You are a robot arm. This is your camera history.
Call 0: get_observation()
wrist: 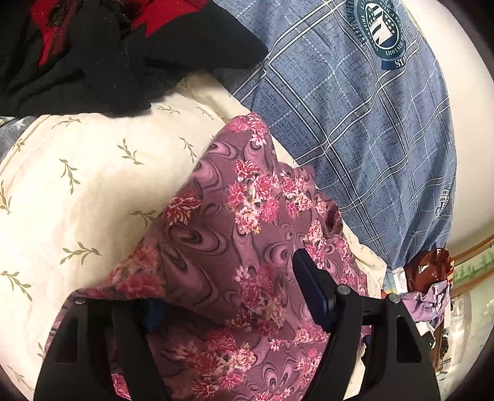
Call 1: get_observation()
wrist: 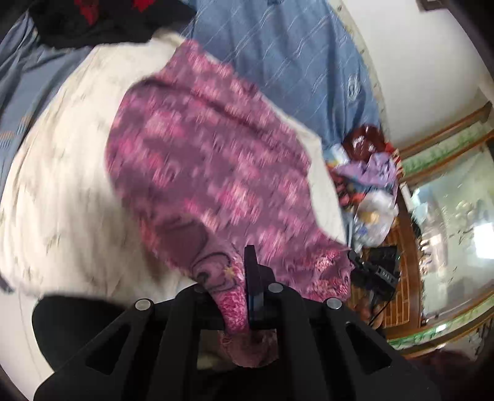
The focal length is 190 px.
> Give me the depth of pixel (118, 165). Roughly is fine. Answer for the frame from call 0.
0.11 m
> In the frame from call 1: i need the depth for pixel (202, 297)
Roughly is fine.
0.07 m
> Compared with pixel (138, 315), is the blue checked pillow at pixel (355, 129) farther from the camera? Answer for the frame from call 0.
yes
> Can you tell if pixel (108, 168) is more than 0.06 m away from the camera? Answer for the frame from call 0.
yes
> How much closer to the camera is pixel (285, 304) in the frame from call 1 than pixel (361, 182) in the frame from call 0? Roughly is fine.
0.25 m
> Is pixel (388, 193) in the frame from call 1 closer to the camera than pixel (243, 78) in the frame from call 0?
no
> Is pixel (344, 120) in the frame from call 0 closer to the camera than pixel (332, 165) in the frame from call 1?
yes
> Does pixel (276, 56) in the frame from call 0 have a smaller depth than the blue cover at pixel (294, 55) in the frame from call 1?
yes
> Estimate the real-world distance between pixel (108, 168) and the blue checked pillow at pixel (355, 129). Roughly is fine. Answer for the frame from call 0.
0.34 m
